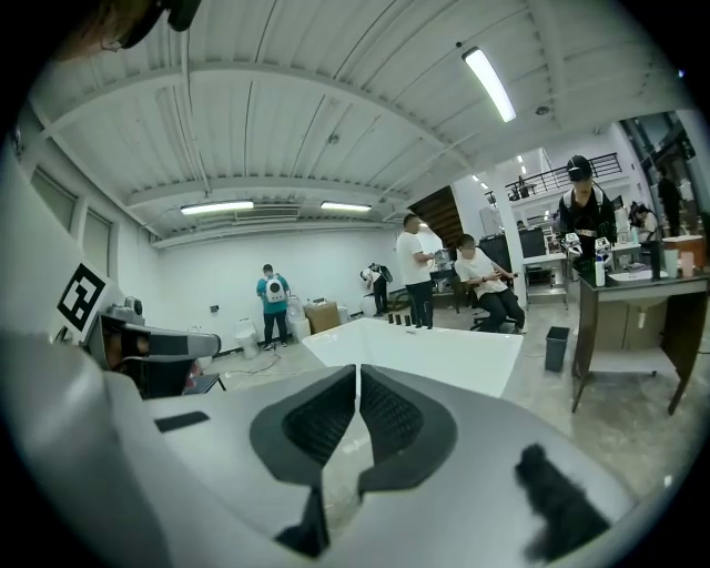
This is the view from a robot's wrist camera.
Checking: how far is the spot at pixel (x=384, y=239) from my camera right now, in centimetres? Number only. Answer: 557.5
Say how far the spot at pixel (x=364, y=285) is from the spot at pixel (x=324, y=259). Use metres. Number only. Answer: 1.418
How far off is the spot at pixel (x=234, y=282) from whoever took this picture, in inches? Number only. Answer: 127.4
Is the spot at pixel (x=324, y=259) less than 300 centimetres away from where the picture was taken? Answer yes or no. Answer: No.
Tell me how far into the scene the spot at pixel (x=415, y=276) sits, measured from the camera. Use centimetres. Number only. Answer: 200.2
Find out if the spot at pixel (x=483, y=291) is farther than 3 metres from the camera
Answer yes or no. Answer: No.
